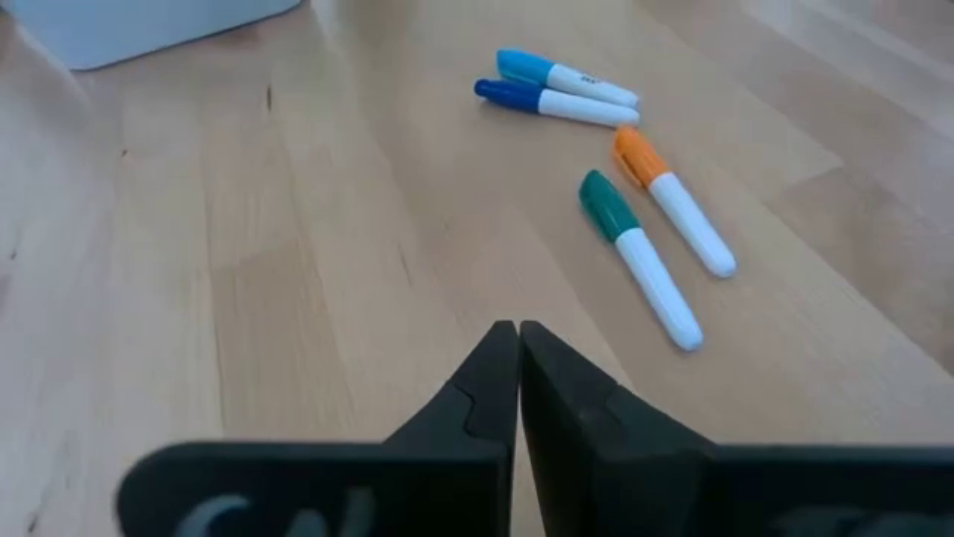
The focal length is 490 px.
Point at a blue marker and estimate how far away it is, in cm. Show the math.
Pixel: (517, 96)
Endpoints: (474, 87), (638, 120)
Size in the image = √((638 − 474)² + (120 − 87)²) = 167 px
True size ≈ 8.8 cm
Depth = focal length × true size ÷ size in the image = 490 × 8.8 ÷ 167 = 25.8 cm
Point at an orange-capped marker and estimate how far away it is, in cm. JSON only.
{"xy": [647, 170], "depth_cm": 21.5}
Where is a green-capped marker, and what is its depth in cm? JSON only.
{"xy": [604, 203], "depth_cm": 20.6}
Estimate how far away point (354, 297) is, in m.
0.204
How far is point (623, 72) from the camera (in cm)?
27.3
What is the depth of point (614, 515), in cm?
5.5
